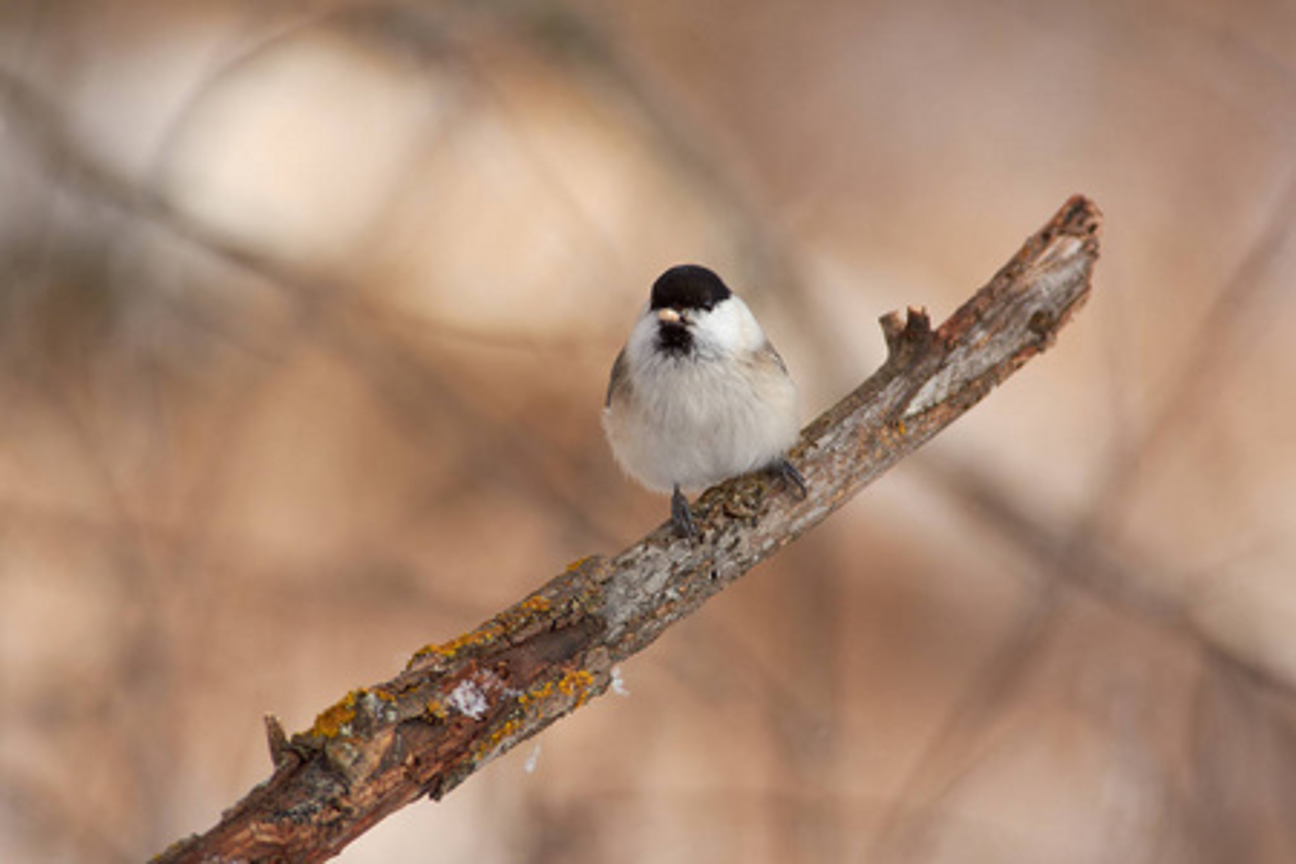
Prompt: Farther one, the point at 724,416 or the point at 10,735?
Response: the point at 10,735

Prompt: i need the depth for the small bird at pixel 698,393
No need to be exact.
Response: about 53 cm

Prompt: What distance separates the point at 686,364 from the camera? No need to be exact.
Response: about 53 cm

